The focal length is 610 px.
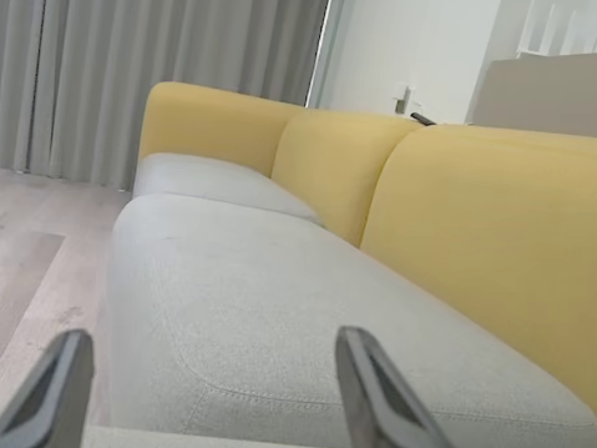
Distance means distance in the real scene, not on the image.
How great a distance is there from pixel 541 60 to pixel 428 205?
0.579 metres

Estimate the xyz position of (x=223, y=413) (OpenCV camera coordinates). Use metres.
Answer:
(-0.073, 0.188, 0.588)

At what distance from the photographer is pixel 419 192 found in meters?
1.506

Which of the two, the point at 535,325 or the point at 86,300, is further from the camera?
the point at 86,300

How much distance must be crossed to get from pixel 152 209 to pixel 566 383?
0.893m

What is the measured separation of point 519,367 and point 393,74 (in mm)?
1960

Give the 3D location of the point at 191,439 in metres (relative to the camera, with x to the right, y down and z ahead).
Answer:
(-0.078, 0.158, 0.428)

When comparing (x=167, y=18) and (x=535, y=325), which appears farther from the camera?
(x=167, y=18)

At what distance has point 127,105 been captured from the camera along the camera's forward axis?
3.526 metres

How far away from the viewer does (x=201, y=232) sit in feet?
3.799

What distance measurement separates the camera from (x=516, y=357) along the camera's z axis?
0.881 m

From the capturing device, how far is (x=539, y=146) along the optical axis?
1.194 meters

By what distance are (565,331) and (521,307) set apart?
115 mm

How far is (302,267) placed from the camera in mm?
1045

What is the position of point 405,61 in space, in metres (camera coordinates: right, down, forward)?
(0.401, -0.618, 2.528)

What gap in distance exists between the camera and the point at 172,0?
348.6 cm

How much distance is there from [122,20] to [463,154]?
2626mm

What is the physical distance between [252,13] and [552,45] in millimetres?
2056

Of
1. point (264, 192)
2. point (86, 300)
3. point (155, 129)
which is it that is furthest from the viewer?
point (155, 129)

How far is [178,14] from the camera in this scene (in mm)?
3513

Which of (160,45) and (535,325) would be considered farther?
(160,45)

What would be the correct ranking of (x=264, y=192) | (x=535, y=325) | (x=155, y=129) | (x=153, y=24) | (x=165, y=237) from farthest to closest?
(x=153, y=24) → (x=155, y=129) → (x=264, y=192) → (x=165, y=237) → (x=535, y=325)

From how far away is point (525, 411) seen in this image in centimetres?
73.0
